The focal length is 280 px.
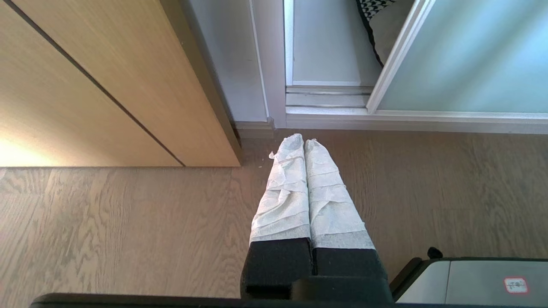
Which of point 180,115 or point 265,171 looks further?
point 265,171

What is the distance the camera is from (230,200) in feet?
2.495

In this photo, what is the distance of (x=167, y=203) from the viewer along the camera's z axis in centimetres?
76.4

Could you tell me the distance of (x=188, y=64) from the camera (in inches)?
14.76

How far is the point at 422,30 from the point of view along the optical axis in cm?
49.7

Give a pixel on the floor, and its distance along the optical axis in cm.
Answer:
(106, 222), 75.4 cm

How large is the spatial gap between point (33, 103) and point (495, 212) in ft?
3.436

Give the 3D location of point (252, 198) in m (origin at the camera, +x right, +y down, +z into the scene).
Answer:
(-0.060, 0.110, 0.759)

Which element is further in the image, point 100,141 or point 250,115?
point 250,115

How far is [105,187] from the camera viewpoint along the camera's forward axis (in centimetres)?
78.7

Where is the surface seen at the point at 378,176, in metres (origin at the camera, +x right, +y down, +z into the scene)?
(0.287, 0.051, 0.768)

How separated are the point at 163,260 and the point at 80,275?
0.218 metres

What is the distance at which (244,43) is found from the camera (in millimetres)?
495

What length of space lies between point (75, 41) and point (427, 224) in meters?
0.807

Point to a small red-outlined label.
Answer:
(515,284)

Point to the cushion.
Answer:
(370, 10)

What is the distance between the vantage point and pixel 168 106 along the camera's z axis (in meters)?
0.478

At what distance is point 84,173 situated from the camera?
803 millimetres

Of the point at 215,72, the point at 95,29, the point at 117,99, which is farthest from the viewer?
the point at 215,72

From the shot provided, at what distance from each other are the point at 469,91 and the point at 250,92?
1.695 ft
